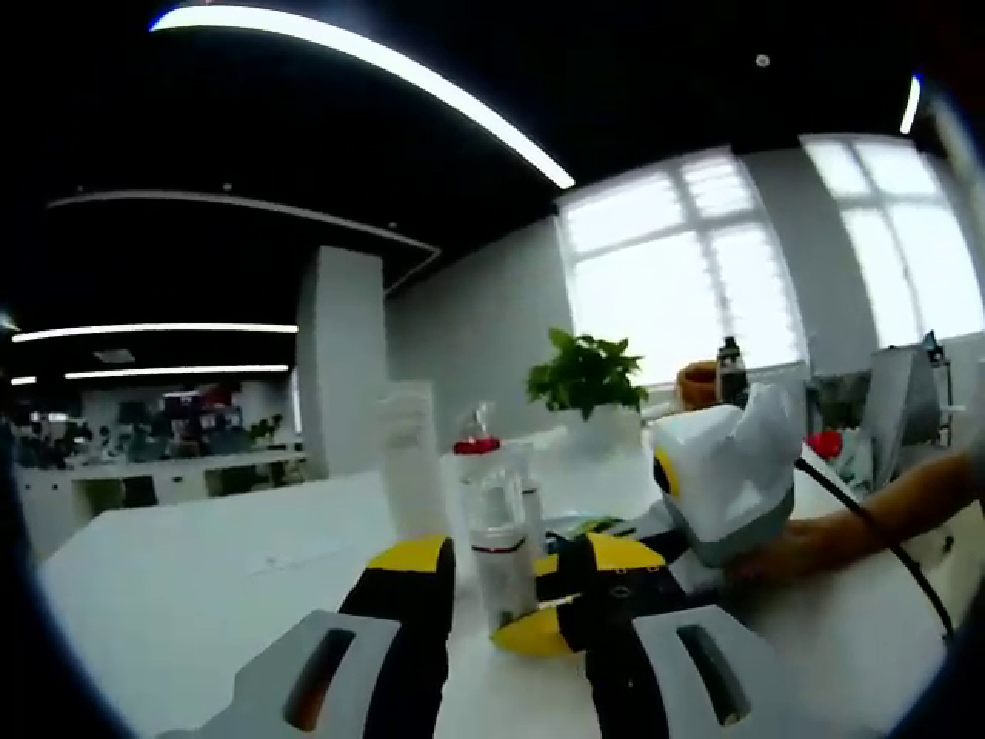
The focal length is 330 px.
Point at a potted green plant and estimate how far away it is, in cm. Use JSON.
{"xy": [587, 381], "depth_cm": 88.4}
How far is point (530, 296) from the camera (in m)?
2.67
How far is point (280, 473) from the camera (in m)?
2.96
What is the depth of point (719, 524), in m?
0.12
